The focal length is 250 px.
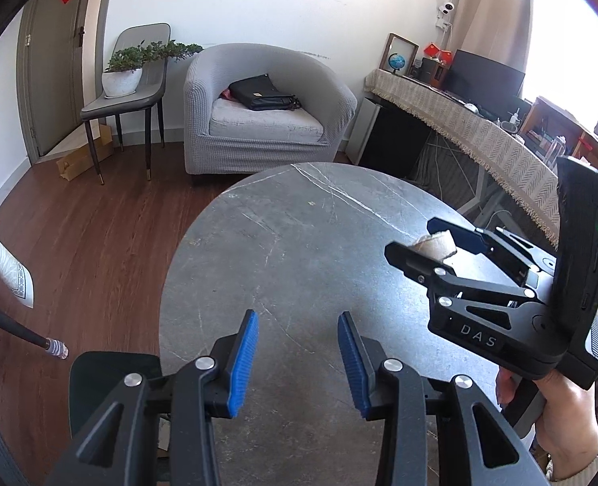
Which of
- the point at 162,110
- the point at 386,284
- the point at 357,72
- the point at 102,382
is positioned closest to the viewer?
the point at 386,284

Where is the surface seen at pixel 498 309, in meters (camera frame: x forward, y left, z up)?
(0.089, -0.099, -0.031)

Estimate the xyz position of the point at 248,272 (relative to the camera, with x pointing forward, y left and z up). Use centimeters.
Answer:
(19.7, 4.1, -2.4)

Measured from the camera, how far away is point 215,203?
0.247 metres

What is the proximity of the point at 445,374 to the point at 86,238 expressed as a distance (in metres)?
1.166

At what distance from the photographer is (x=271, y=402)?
130mm

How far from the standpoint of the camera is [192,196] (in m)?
1.038

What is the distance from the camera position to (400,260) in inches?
6.11

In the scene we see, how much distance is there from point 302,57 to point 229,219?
1288 mm

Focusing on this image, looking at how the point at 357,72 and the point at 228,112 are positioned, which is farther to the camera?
the point at 357,72

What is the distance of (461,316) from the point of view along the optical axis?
0.308ft

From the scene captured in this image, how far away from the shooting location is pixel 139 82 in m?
0.871

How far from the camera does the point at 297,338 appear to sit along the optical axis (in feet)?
0.545

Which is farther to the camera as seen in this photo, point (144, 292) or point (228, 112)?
point (228, 112)

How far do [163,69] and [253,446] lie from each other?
4.909 ft

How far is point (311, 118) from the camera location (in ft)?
3.379

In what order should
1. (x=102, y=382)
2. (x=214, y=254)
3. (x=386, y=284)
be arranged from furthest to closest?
(x=102, y=382) → (x=386, y=284) → (x=214, y=254)

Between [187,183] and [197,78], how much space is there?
0.544 metres

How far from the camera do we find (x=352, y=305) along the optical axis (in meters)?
0.197

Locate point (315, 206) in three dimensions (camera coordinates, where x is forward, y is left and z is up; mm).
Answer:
(280, -19, 42)

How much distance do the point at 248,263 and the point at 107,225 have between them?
981 mm

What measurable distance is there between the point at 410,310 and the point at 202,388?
194 mm

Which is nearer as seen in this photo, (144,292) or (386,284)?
(386,284)
